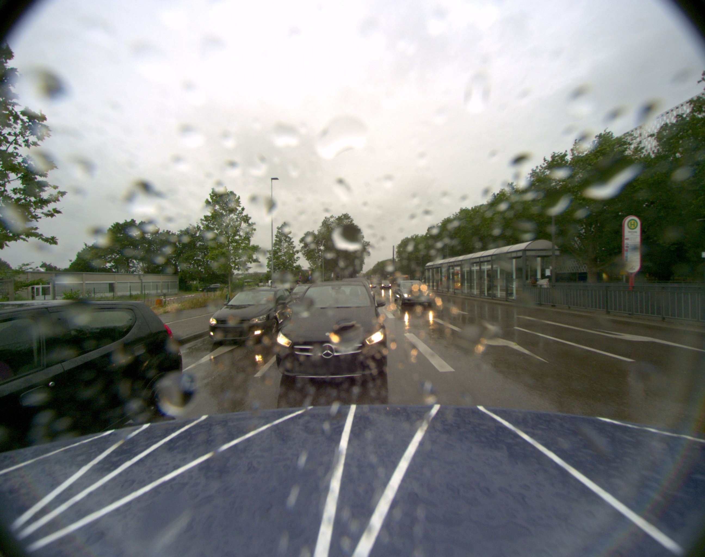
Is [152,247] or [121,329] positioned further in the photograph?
[152,247]

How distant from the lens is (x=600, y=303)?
840 cm

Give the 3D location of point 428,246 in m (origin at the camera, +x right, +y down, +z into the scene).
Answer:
(20.26, -9.48, 67.14)

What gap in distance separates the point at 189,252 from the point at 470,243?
2347 inches

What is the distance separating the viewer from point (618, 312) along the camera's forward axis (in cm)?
784

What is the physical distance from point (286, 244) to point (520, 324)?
2773 centimetres

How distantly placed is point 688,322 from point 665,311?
49cm

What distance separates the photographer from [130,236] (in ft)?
179

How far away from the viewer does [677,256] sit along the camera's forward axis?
3703 cm

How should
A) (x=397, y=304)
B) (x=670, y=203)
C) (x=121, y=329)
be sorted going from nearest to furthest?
(x=121, y=329) < (x=397, y=304) < (x=670, y=203)

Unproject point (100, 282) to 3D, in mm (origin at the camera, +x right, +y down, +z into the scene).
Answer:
(-39209, 249, 38281)

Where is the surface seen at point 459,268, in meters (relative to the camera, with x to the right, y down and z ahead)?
(8.25, -1.02, 19.30)

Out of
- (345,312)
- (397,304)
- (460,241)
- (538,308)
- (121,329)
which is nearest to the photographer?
(121,329)

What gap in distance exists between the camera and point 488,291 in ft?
54.9

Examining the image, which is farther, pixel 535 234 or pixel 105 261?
pixel 105 261

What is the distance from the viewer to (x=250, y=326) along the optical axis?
614cm

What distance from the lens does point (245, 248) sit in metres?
18.6

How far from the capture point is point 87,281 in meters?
36.4

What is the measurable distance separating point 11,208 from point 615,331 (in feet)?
60.2

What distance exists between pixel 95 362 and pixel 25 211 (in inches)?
349

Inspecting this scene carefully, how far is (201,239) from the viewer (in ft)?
182

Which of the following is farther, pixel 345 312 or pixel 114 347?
pixel 345 312

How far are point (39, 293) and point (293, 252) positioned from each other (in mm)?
31504
